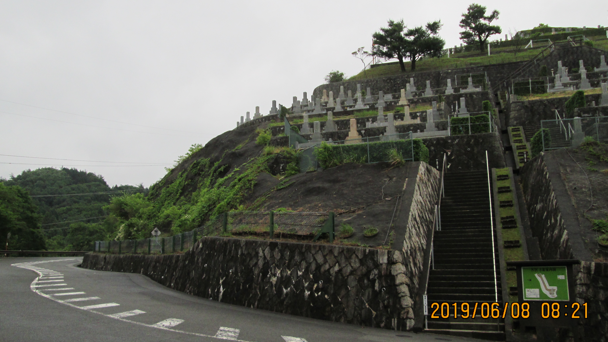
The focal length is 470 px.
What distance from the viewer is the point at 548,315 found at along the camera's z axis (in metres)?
10.1

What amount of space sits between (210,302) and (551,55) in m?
44.1

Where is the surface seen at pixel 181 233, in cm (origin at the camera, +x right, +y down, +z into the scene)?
(-606, 310, 2302)

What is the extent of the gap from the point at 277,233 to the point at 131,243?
17924 millimetres

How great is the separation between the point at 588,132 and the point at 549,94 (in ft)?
59.7

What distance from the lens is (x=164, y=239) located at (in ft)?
80.6

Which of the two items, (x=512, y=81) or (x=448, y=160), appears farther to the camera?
(x=512, y=81)

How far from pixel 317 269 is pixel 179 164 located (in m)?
31.5

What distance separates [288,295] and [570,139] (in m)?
12.3

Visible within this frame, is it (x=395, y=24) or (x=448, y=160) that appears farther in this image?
(x=395, y=24)

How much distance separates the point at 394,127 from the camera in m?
26.7

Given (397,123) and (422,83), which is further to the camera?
(422,83)

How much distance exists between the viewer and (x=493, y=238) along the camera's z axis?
50.2ft

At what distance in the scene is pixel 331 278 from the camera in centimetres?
1317

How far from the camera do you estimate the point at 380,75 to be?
5431 cm

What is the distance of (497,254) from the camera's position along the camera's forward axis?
14612mm

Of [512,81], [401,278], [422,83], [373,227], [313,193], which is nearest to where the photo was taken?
[401,278]

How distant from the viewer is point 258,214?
1664 centimetres

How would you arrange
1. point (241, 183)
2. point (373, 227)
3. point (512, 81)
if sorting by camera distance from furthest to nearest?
point (512, 81)
point (241, 183)
point (373, 227)

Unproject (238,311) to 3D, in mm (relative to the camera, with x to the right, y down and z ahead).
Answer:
(-1901, 4108, 13539)

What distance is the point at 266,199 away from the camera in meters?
21.6

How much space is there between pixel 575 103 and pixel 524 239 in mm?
15002

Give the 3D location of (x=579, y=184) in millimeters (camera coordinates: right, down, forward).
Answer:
(8578, 432, 14590)
